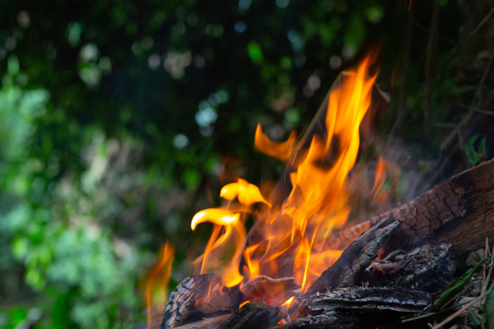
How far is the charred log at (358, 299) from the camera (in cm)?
127.0
